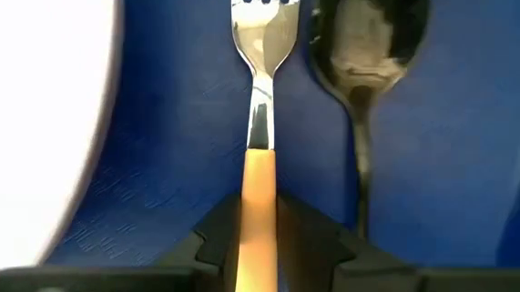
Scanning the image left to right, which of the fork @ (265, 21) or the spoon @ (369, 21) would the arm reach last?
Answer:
the spoon
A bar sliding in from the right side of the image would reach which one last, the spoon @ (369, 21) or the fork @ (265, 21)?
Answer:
the fork
